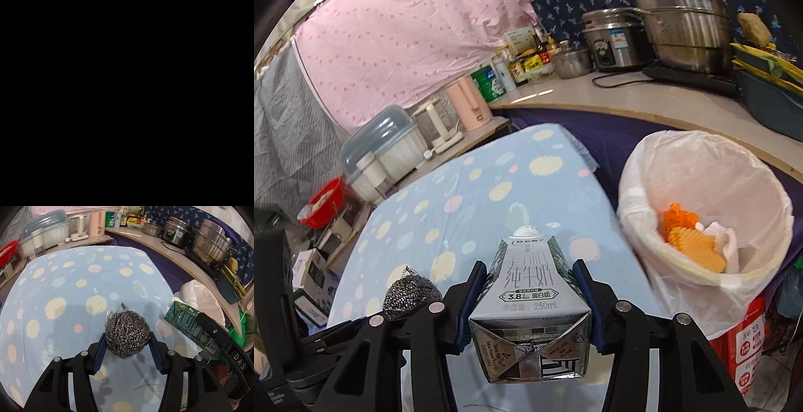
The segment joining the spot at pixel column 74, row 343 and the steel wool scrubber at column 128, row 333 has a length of 13.1 centimetres.
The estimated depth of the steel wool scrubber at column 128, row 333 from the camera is 9.6 centimetres.
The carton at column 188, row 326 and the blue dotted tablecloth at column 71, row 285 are 29.9 centimetres apart.
